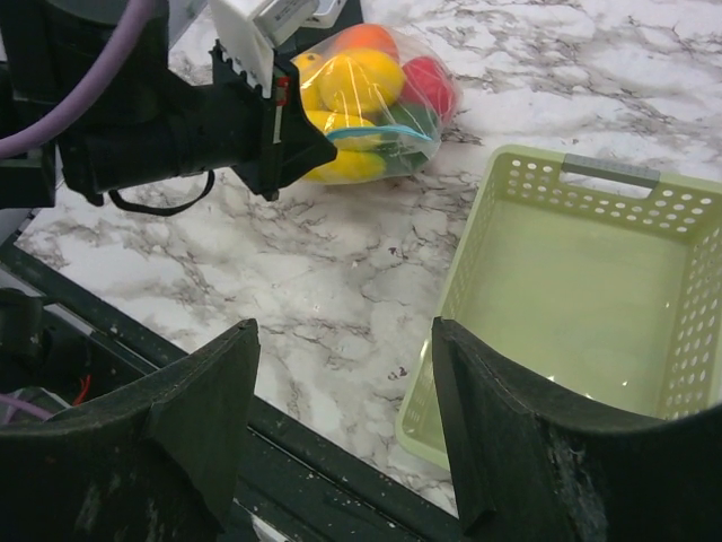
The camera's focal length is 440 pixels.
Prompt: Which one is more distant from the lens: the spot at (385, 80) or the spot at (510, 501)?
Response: The spot at (385, 80).

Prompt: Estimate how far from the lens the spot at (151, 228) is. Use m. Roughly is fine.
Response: Approx. 0.59 meters.

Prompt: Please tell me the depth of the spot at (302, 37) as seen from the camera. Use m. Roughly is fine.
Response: Approx. 0.63 meters.

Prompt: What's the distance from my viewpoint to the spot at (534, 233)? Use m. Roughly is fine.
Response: Approx. 0.47 meters.

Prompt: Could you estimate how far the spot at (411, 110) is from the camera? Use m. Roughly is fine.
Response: Approx. 0.42 meters.

